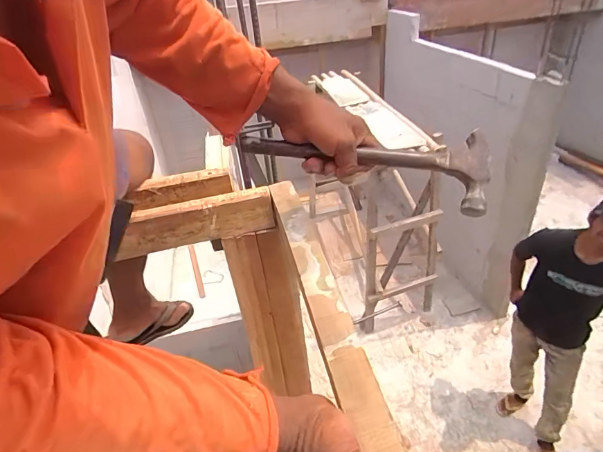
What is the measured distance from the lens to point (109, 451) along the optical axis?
23.7 centimetres

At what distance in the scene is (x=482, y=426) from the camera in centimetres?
223.1

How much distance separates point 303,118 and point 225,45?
0.354 ft

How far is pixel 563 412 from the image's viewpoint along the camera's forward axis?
191.6 centimetres

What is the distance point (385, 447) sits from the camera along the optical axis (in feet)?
0.888

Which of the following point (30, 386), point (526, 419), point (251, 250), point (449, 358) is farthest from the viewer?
point (449, 358)

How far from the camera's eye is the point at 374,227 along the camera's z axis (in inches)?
94.74

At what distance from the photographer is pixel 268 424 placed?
283mm

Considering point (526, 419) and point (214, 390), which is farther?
point (526, 419)

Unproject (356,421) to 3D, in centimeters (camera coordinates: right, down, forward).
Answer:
(4.1, 14.7, 29.1)

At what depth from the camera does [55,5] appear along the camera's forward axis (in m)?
0.172

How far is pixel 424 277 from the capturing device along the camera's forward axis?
2.760 metres

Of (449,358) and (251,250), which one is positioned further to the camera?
(449,358)

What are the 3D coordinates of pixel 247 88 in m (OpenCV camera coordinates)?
(-0.057, -0.146, 0.409)

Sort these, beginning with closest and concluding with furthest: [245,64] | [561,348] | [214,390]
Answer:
[214,390] → [245,64] → [561,348]

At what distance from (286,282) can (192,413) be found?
410 mm

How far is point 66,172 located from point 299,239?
31.5 centimetres

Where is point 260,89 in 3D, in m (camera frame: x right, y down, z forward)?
(-0.043, -0.145, 0.407)

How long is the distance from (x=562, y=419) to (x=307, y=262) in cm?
221.6

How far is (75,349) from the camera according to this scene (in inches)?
10.08

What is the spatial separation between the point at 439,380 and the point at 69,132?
270.4 centimetres

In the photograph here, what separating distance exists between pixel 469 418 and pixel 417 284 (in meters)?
0.903

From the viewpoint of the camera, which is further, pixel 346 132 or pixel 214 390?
pixel 346 132
